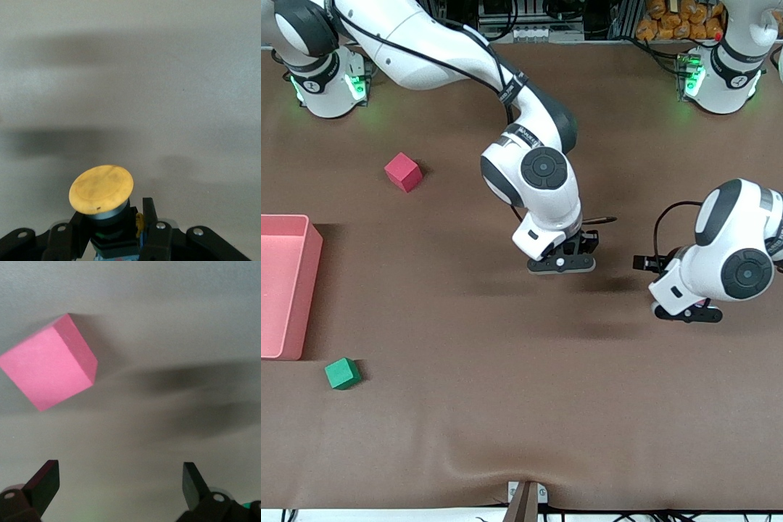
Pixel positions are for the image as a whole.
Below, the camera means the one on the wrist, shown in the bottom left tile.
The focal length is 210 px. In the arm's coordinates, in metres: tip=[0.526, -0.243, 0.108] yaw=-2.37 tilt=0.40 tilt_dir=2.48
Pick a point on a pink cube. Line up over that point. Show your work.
Pink cube: pixel (45, 362)
Going straight down, the gripper lands at: (120, 401)
Gap right in the image: about -0.058 m
Gap up in the image: about 0.076 m
Image right, in the arm's axes = (cos(yaw), sin(yaw)) = (cos(-2.37), sin(-2.37)) = (-0.717, -0.697)
Image up, in the arm's axes = (-sin(yaw), cos(yaw)) = (0.697, -0.717)
Move = gap right * image right + gap up * image up = -0.058 * (-0.717, -0.697) + 0.076 * (0.697, -0.717) = (0.095, -0.014) m
Goal = tip + move = (0.526, -0.243) + (0.095, -0.014) = (0.621, -0.257) m
Distance to move = sqrt(0.095^2 + (-0.014)^2) = 0.096 m
Lined up before the move (within 0.02 m)? 0.096 >= 0.02, so no
